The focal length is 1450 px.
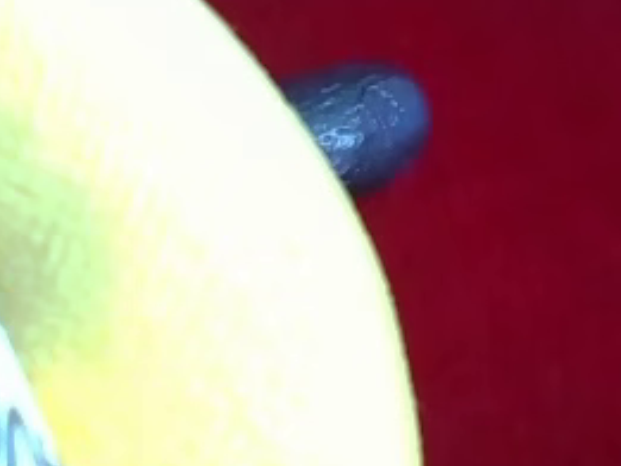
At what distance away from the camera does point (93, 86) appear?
0.083 metres

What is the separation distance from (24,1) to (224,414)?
0.026 m

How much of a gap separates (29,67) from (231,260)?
16 mm

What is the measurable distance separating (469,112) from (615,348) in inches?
3.72

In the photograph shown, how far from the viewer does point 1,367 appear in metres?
0.082

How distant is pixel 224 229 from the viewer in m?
0.084

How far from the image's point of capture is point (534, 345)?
49.5 centimetres

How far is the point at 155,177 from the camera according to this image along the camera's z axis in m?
0.083

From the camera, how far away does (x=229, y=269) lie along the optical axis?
0.276ft

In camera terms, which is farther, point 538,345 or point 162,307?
point 538,345

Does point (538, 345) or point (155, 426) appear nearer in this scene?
point (155, 426)

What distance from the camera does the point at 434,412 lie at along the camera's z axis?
47.1cm

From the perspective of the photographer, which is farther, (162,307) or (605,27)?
(605,27)

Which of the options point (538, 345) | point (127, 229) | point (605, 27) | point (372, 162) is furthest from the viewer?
point (605, 27)

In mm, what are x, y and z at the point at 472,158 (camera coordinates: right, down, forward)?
(55, -25, 505)

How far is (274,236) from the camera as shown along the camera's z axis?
3.41 inches

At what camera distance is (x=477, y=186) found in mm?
503

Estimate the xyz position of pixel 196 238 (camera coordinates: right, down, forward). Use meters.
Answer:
(-0.007, 0.000, 0.084)

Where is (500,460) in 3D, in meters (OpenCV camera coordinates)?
(0.062, 0.074, 0.477)

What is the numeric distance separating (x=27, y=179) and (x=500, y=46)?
0.453 metres

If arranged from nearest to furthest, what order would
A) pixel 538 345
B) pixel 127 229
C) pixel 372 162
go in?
pixel 127 229 → pixel 372 162 → pixel 538 345

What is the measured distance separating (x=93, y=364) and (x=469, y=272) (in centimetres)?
41.4
